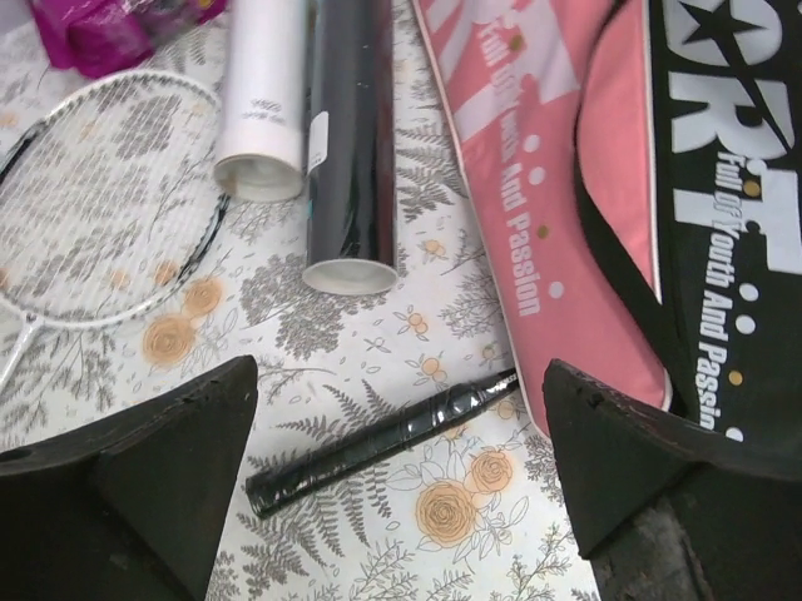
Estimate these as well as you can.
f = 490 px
> Sweeping left in the camera image, does the gripper travel away from or toward the racket handle seen at (271, 488)?
toward
> If a hand at the photo's centre reaches for the racket handle seen at (271, 488), does it go right or left?
left
